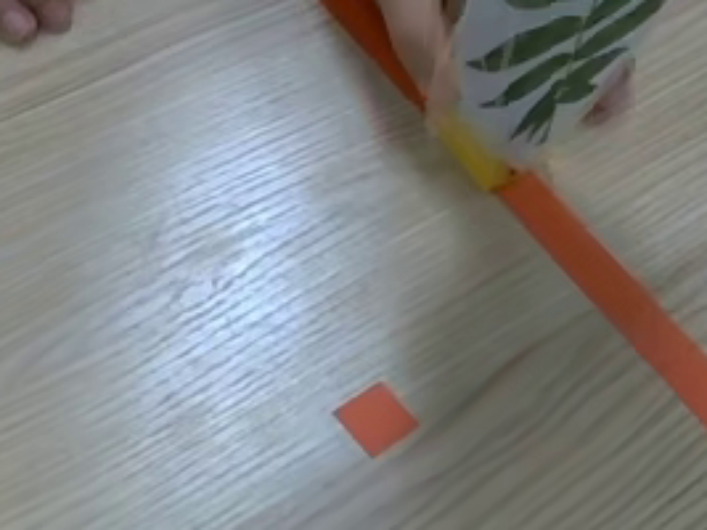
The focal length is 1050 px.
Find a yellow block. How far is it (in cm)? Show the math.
Pixel: (488, 170)
Edges: (440, 121), (503, 184)
Size in pixels = sqrt((503 - 440)^2 + (184 - 121)^2) = 89 px
Real size: about 3.3 cm
Depth = focal length * real size / size in pixels = 1050 * 3.3 / 89 = 38.9 cm
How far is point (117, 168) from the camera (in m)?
0.376
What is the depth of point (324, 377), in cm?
33.6
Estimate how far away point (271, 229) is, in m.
0.367
